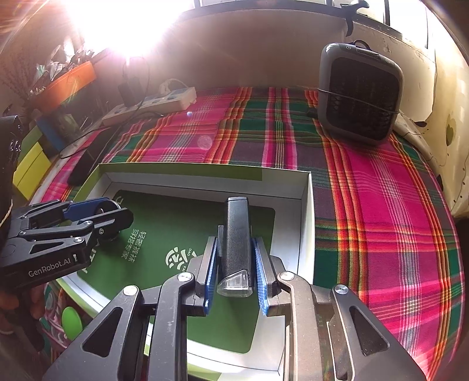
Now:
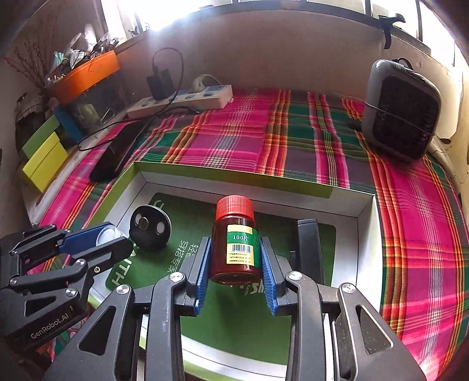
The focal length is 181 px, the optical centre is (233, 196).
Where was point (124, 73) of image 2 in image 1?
[100, 82]
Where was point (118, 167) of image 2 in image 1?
[90, 171]
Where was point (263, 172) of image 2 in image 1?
[209, 164]
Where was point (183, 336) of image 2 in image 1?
hidden
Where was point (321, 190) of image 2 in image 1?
[251, 173]
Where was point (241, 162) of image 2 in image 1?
[192, 157]
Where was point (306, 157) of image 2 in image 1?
[255, 147]
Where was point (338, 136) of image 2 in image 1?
[292, 125]
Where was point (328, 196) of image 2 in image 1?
[260, 178]
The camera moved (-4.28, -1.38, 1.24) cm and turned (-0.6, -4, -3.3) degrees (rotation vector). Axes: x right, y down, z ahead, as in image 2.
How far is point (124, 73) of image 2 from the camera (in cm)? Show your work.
Same point in image 1: (100, 82)
Lens distortion: too large to triangulate
Estimated depth ~ 38.5 cm
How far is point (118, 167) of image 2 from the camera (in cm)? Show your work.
Same point in image 1: (90, 171)
Lens distortion: too large to triangulate
Estimated depth ~ 22.9 cm
